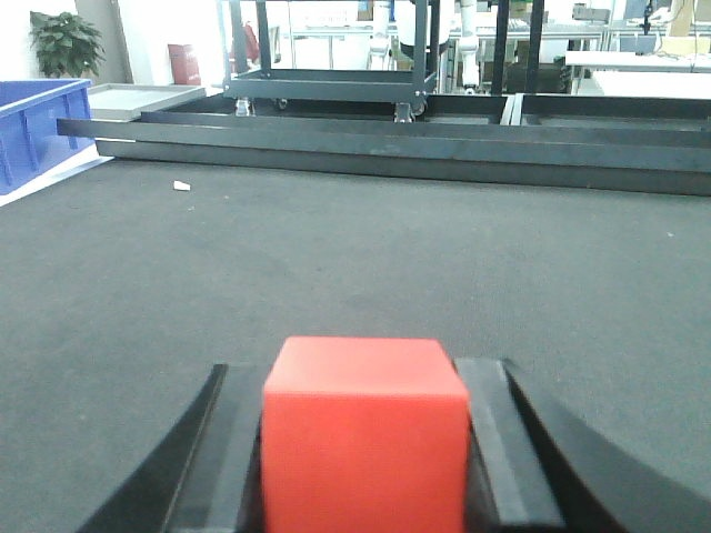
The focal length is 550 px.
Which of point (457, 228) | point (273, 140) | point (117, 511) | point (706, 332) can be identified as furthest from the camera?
point (273, 140)

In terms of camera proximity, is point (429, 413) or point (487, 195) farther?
point (487, 195)

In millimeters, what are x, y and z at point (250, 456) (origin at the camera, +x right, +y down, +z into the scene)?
(-16, 32, 84)

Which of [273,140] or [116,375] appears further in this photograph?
[273,140]

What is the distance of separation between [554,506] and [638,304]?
0.61 meters

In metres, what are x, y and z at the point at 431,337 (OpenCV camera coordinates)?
(0.079, 0.092, 0.567)

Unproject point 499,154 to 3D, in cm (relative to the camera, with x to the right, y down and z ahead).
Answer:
(24.9, -16.3, 95.2)

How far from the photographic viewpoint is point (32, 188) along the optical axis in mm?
1134

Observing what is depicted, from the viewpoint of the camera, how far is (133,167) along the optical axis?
1.13m

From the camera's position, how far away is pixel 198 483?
7.8 cm

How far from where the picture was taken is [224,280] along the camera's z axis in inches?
27.02

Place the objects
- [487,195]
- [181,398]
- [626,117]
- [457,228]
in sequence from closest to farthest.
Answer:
[181,398]
[457,228]
[487,195]
[626,117]

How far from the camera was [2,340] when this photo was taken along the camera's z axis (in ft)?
1.88

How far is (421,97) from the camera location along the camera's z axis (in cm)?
164.8

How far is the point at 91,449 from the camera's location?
1.439ft

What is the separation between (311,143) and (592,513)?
1009 mm

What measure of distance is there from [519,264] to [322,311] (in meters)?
0.27

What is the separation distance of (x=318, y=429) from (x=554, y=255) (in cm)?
68.7

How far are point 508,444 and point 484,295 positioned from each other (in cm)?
56.7

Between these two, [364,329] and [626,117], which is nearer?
[364,329]

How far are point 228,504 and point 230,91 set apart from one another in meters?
1.79

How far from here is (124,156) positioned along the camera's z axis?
3.842 ft

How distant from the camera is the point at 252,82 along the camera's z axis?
5.602ft
